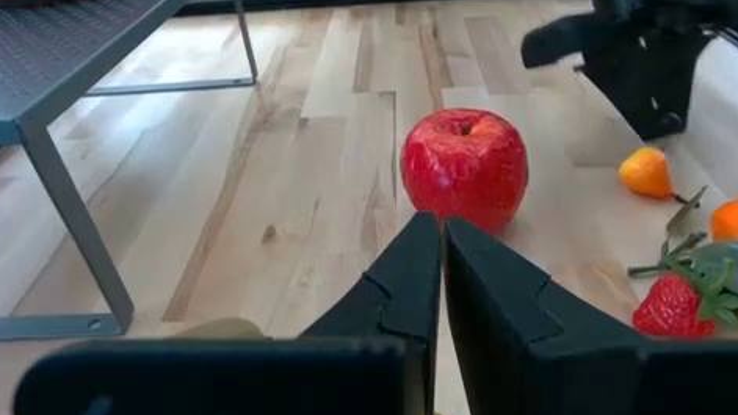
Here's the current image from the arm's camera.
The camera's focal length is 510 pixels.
The strawberry at (665, 315) is fixed in place; which horizontal direction should the red tomato-like fruit at (463, 163) be shifted to reach it? Answer: Right.
In the camera frame, which vertical direction should the end effector take to move away from the strawberry at (665, 315): up or down? Answer: Up.
If the gripper moves 12 centimetres forward, will its fingertips overshoot the red tomato-like fruit at (463, 163)? Reply YES or NO. Answer: NO.
